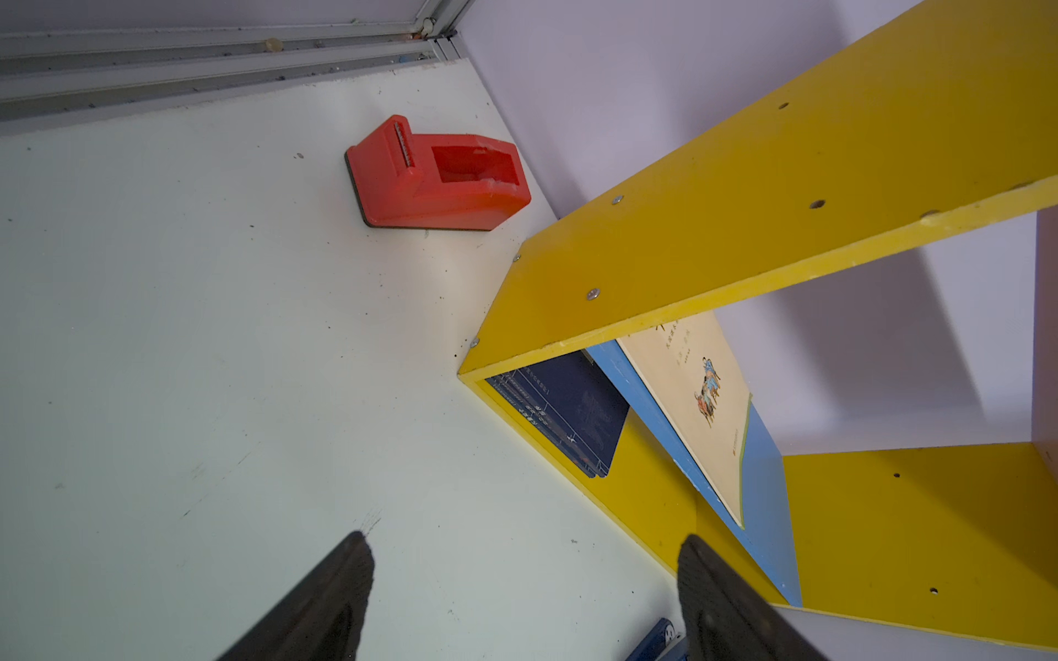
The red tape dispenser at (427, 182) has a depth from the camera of 30.2 cm.
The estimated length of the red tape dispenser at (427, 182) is 16.0 cm.
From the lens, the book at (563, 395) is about 38.9 cm away.
